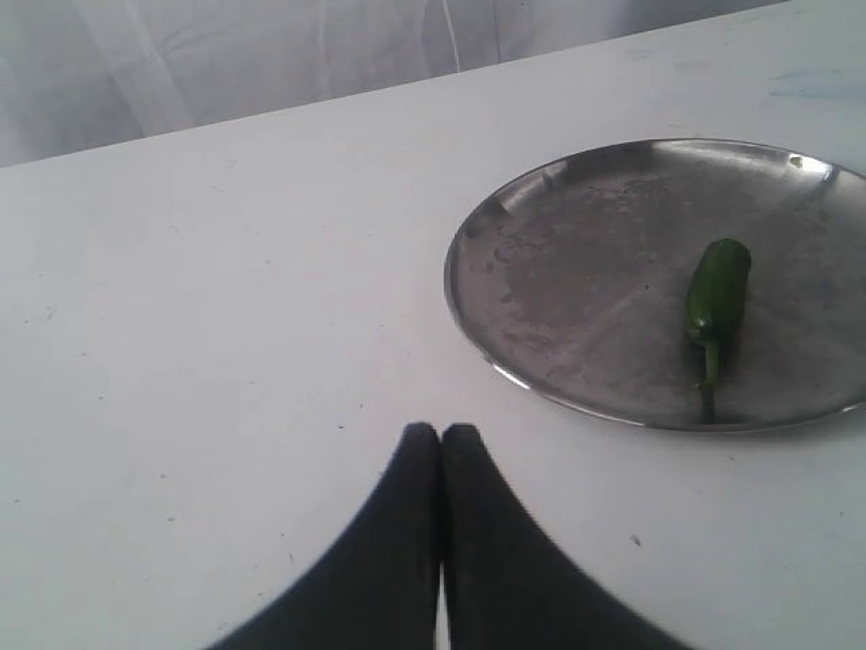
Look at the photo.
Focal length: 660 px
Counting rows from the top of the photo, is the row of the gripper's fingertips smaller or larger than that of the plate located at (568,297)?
larger

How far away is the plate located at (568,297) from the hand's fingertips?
26.5 centimeters

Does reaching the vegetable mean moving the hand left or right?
right

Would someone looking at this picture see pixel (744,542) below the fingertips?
yes

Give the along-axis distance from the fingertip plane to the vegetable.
19.6 centimeters

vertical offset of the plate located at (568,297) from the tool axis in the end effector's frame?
down by 6.0 centimeters

